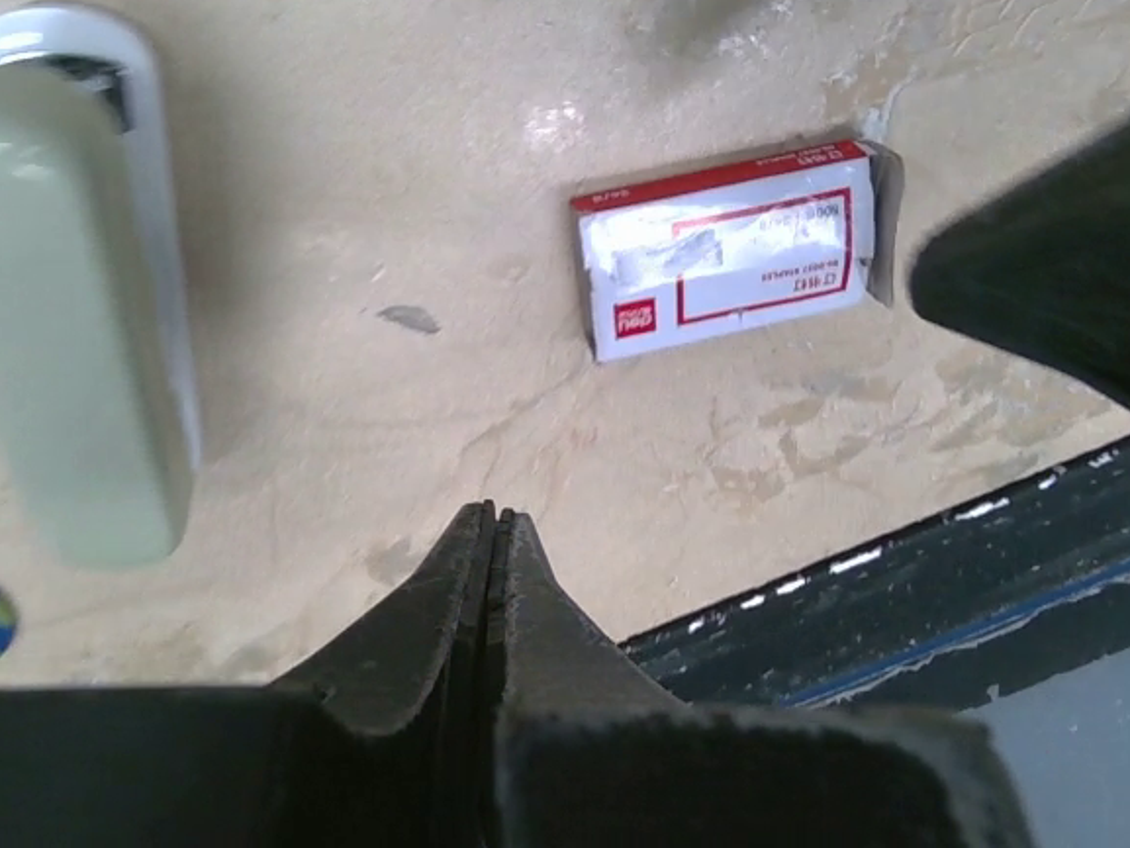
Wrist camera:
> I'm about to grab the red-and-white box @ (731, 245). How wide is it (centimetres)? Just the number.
4.2
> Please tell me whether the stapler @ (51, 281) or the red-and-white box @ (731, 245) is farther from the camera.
red-and-white box
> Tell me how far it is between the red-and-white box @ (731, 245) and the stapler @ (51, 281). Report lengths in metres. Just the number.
0.135
